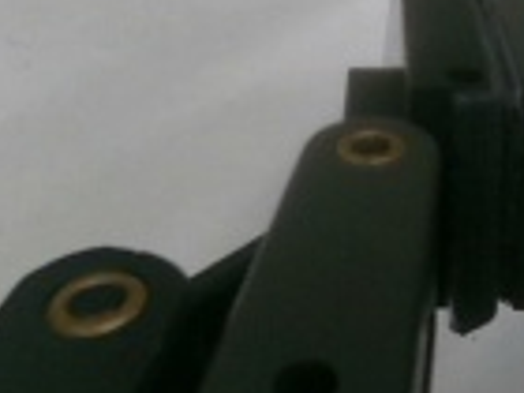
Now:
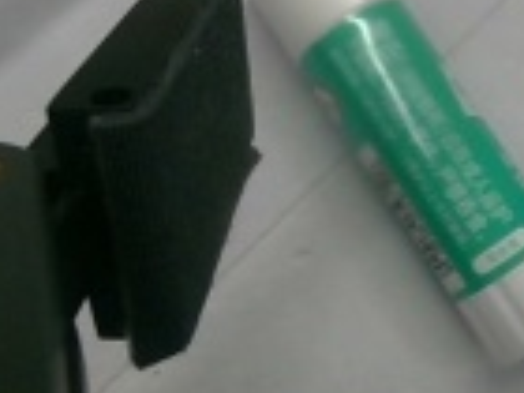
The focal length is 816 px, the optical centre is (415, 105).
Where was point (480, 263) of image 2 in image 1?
out of view
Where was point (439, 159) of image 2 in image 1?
out of view
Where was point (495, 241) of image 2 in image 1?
out of view
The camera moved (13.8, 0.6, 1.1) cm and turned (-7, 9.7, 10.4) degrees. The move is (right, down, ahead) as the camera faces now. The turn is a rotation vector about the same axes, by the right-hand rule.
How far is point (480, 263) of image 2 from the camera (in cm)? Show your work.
In image 1: out of view, so can't triangulate
Depth by eye ≈ 14.9 cm
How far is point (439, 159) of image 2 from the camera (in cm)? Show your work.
In image 1: out of view, so can't triangulate
Depth by eye ≈ 15.2 cm
